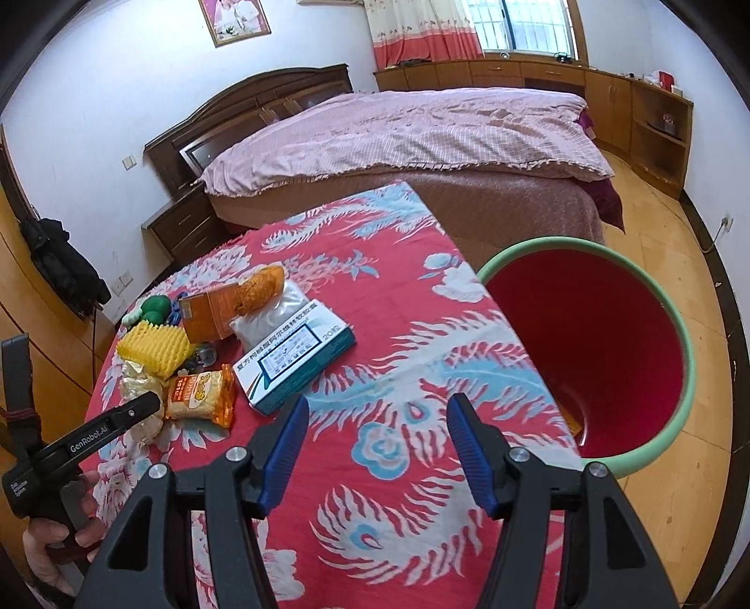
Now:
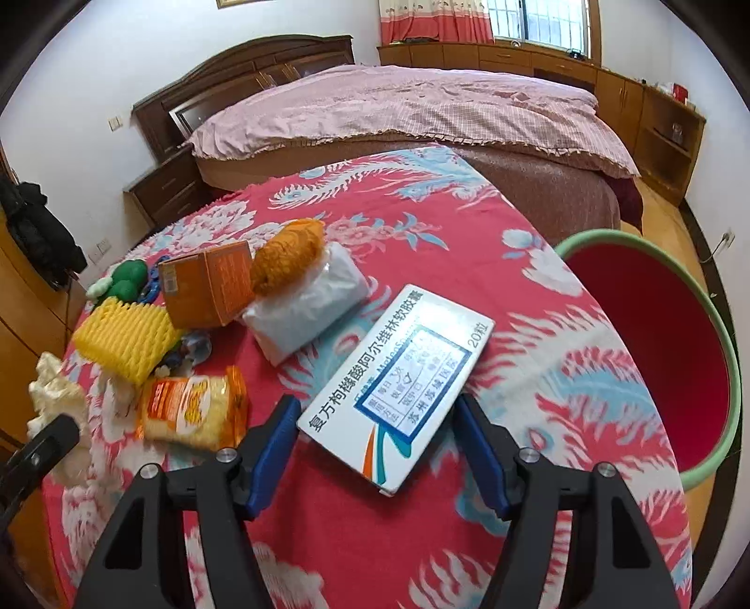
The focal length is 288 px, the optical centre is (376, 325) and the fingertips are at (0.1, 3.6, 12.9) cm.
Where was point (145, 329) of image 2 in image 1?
[171, 341]
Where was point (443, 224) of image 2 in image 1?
[380, 257]
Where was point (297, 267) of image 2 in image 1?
[260, 296]
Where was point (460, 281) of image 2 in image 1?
[380, 300]
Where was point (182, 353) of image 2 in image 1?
[196, 360]
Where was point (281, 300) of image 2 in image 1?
[253, 316]
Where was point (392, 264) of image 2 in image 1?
[336, 291]
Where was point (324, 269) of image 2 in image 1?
[281, 296]
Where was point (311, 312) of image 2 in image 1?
[270, 320]
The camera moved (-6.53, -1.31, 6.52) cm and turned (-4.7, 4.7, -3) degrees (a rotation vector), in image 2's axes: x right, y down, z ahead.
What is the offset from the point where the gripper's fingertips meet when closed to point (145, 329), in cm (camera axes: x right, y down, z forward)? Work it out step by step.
In image 1: (171, 341)
Lens distortion: too large to triangulate
Depth by eye ≈ 13.8 cm
Right of the camera ≈ -14.5 cm
Down from the camera ≈ 0.2 cm
From the fingertips = (right, down, depth) - fingertips = (-14.5, 0.2, 13.8) - (0.1, 3.6, 12.9) = (-14.6, -3.4, 0.9) cm
Between the fingers? no
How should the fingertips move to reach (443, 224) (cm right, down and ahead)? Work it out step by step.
In image 1: (380, 257)
Lens distortion: small
Corrected for the turn = (380, 257) rotated by (4.7, -4.7, 3) degrees = (360, 231)
Disparity in x = 360 - 443 = -83 px
Pixels from centre = 360 - 376 = -16 px
Depth = (focal length * move right - pixels from centre * move ahead) / disparity = (288 * (-6.53) - (-16) * 6.52) / (-83) = (-1880.64 - (-104.32)) / (-83) = -1776.32 / (-83) = 21.4 cm
Right of the camera ≈ 5.3 cm
Down from the camera ≈ -8.0 cm
From the fingertips = (right, down, depth) - fingertips = (5.3, -8.0, 21.4) - (0.1, 3.6, 12.9) = (5.2, -11.6, 8.5) cm
Between the fingers? no
